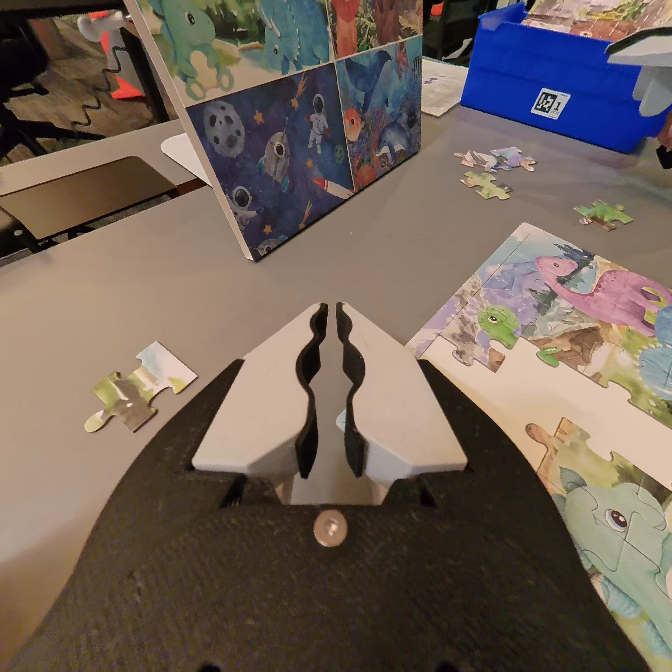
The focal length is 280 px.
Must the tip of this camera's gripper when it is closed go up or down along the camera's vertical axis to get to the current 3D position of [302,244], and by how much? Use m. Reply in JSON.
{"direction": "up", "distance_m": 0.073}

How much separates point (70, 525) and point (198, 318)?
136 mm

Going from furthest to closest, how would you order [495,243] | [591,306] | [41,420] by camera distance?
1. [495,243]
2. [591,306]
3. [41,420]

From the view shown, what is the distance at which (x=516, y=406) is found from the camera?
18.9 centimetres

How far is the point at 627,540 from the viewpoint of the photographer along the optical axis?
0.150m

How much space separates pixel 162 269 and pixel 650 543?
1.216 ft

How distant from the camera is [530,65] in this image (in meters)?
0.407

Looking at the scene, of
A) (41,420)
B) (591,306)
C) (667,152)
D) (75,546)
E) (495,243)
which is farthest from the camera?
(667,152)

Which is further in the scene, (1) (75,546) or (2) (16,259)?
(2) (16,259)

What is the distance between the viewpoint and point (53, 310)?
21.4 centimetres

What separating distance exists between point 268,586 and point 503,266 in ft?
0.980

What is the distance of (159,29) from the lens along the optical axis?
154 mm

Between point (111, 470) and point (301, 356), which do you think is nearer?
point (301, 356)

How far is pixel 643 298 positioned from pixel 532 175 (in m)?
0.211

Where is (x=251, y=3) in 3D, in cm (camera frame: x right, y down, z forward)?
(-5.5, -21.6, 18.3)

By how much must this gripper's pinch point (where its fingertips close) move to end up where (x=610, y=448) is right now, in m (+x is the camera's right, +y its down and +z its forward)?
(0.172, 0.085, 0.024)

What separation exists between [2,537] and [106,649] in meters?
0.176

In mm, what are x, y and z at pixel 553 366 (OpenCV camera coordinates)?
(160, 22, 208)

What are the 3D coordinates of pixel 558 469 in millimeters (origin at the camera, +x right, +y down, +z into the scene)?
(133, 80, 169)

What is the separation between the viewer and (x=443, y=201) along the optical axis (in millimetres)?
324

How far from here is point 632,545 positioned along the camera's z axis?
0.489ft

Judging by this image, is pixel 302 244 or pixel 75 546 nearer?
pixel 75 546

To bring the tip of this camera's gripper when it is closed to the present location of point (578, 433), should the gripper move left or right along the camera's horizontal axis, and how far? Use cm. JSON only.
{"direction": "right", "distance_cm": 15.5}

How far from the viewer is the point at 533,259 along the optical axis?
10.80 inches

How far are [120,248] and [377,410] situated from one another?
0.290 metres

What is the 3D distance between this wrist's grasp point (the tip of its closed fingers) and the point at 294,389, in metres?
0.076

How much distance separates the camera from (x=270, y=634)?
3.9cm
